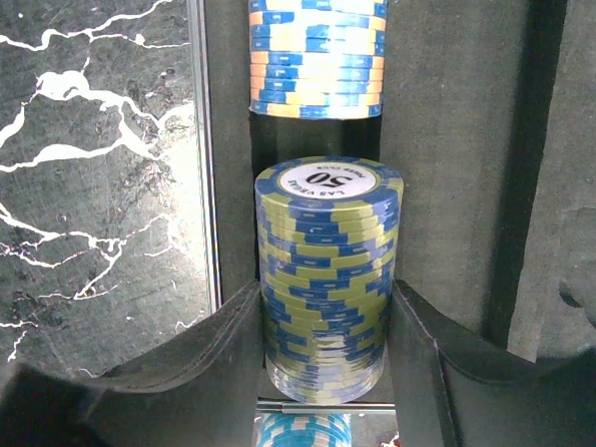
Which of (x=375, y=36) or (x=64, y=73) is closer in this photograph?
(x=375, y=36)

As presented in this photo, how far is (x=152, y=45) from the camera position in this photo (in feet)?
0.589

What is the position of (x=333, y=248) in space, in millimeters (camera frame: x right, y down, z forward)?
(9, 6, 106)

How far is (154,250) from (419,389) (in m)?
0.153

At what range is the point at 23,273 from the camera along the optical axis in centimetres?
21.6

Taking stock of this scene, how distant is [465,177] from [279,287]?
0.084 metres

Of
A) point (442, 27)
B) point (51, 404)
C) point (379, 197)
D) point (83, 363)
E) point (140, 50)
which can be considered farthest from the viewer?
point (83, 363)

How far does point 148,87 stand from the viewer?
18.5 cm

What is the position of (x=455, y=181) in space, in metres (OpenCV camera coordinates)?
(0.058, -0.015, 0.156)

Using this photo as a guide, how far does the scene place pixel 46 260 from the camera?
0.697 feet

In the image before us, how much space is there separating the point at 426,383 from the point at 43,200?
0.189m

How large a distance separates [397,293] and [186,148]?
0.380 feet

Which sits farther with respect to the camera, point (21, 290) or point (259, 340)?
point (21, 290)

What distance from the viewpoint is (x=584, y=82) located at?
0.406 feet

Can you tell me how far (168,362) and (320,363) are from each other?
0.056m

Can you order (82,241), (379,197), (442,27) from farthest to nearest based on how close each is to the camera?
(82,241) → (442,27) → (379,197)

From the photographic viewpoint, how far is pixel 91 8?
0.177m

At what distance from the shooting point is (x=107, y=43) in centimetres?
18.1

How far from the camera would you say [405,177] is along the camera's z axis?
0.157 m

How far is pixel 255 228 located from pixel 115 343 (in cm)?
12.4

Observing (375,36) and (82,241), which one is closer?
(375,36)

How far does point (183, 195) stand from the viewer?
0.651 ft

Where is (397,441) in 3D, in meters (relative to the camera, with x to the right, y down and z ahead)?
(0.056, 0.122, 0.235)
